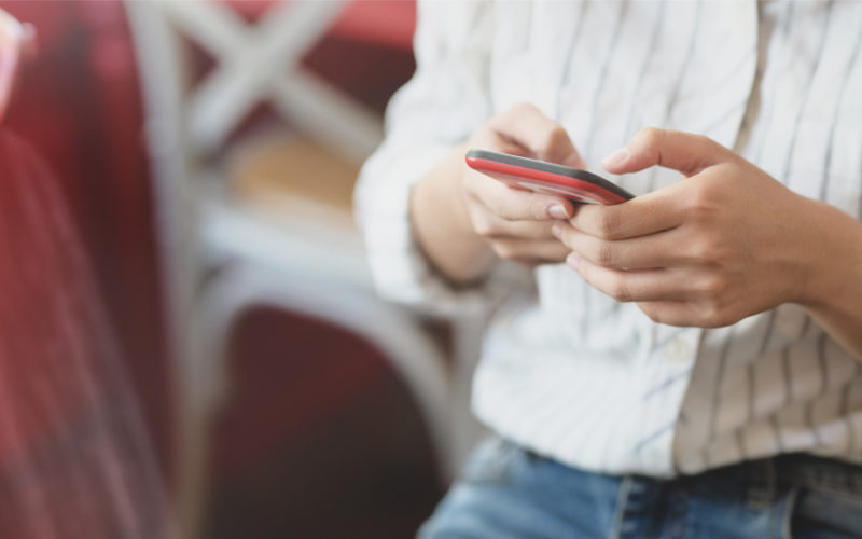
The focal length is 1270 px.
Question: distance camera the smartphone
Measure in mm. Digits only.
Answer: 691

